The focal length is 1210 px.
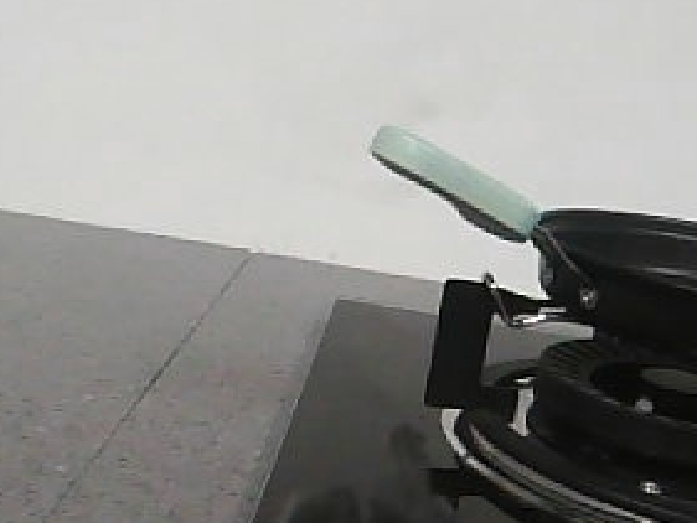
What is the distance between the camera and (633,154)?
0.721 meters

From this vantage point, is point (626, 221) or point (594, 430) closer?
point (594, 430)

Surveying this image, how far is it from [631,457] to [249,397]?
15.9 centimetres

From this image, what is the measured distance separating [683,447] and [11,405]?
24.6 centimetres

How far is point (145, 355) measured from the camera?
53.3cm

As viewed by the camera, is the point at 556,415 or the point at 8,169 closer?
the point at 556,415

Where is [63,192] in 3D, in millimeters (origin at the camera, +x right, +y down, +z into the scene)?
(-175, -42, 755)

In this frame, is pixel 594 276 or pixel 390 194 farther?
pixel 390 194

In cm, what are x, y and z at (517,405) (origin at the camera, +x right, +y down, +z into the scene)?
(6.5, 5.5, 46.2)

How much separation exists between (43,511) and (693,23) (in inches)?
19.08

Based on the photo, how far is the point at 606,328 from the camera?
0.413 metres

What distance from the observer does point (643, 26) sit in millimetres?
702

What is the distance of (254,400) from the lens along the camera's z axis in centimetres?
49.5

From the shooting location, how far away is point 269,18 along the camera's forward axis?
71.8 centimetres

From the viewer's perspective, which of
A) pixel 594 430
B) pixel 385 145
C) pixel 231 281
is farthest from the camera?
pixel 231 281

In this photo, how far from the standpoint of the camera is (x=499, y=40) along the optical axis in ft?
2.331

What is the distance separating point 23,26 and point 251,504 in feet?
1.404

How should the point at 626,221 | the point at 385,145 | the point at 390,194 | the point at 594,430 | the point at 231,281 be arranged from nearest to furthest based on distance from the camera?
the point at 385,145, the point at 594,430, the point at 626,221, the point at 231,281, the point at 390,194

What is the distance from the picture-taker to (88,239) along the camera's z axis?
2.388ft

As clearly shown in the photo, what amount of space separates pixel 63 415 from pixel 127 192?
1.032 ft

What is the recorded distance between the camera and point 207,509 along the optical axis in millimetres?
392

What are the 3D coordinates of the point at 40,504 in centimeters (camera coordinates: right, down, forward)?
(-9.6, 7.6, 38.1)

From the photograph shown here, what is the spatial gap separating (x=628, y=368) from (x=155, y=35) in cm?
38.9
